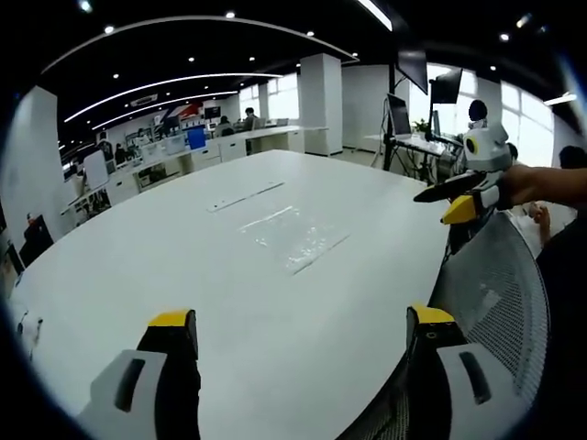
**Find which of the big white table at 183,266 and pixel 348,101 lies farther from the camera.
(A) pixel 348,101
(B) the big white table at 183,266**
(A) pixel 348,101

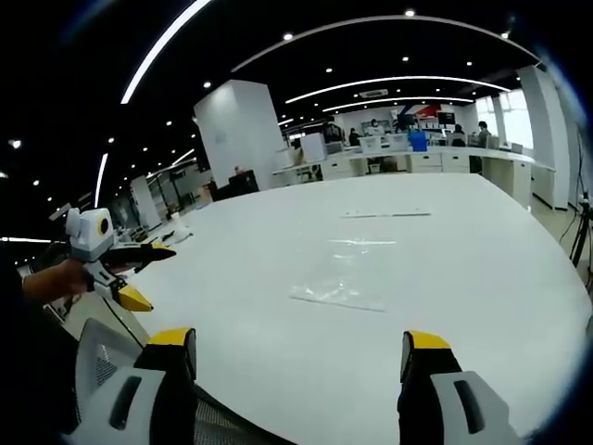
**Find which of the thin strip at 384,215 and pixel 372,342 lies farther from the camera.
(A) pixel 372,342
(B) the thin strip at 384,215**
(B) the thin strip at 384,215

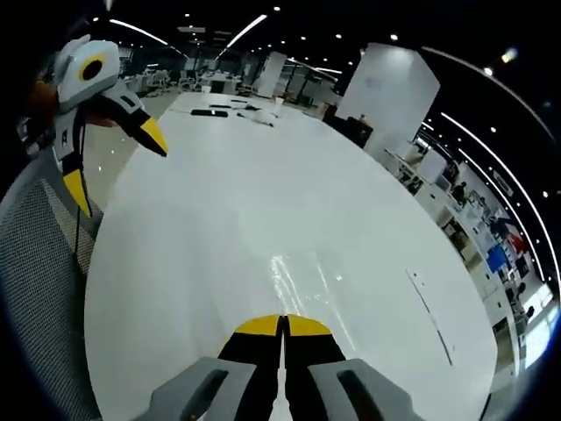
**Find which of pixel 346,117 and pixel 248,282 lies farther from the camera.
(A) pixel 346,117
(B) pixel 248,282**
(A) pixel 346,117

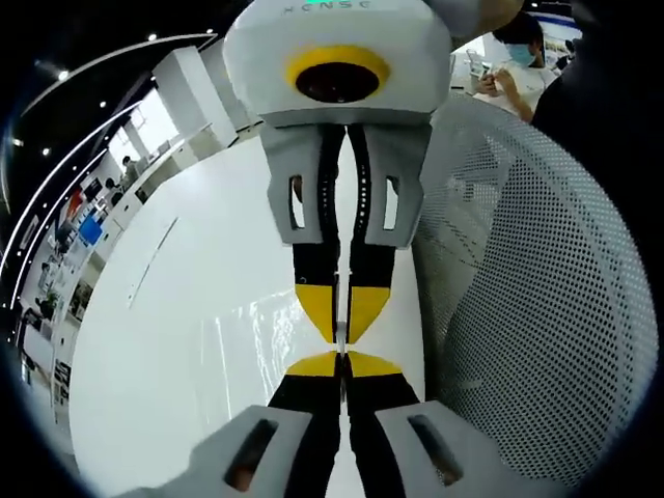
**Find which of pixel 419,394 and pixel 459,223 lies farther from the camera.
(A) pixel 459,223
(B) pixel 419,394**
(A) pixel 459,223

